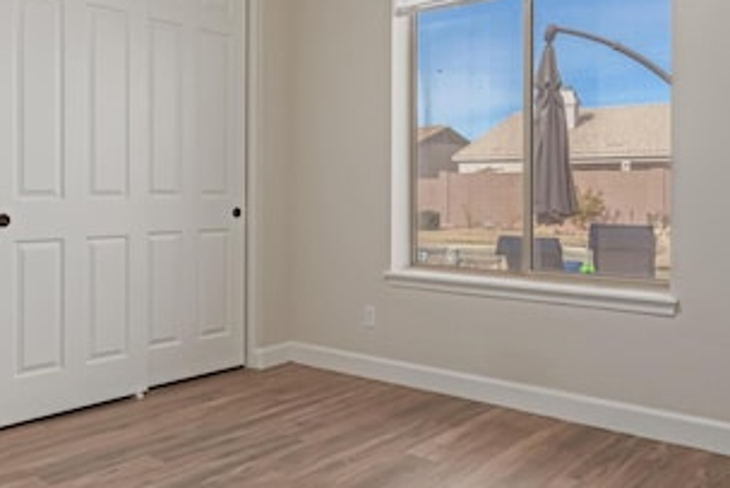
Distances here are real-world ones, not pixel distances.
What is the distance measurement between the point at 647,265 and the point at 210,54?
2.57m

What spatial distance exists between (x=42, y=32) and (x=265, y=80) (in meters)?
1.30

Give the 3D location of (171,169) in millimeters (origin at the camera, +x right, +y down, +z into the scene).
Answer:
(-1016, -406, 3913)

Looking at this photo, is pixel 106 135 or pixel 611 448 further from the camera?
pixel 106 135

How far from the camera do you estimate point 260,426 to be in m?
3.31

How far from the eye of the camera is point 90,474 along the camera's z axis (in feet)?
9.19

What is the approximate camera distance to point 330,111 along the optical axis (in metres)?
4.24

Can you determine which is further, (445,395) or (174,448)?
(445,395)

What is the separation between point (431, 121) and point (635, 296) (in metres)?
1.54

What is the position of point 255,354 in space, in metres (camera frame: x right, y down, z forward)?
(-0.62, 0.64, 4.35)

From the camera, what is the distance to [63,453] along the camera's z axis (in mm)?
3034

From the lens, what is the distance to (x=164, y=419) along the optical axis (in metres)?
3.44

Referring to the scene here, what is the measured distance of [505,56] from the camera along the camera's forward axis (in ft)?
12.2

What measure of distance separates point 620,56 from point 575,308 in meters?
1.19

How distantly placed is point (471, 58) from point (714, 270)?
1713mm

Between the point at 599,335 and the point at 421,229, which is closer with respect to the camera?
the point at 599,335

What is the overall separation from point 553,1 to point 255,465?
2.53 m

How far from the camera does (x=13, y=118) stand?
10.7ft

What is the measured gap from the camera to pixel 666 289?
10.2ft

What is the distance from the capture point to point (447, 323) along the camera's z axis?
3774 mm

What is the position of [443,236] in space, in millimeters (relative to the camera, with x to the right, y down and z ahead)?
(447, -48, 4027)
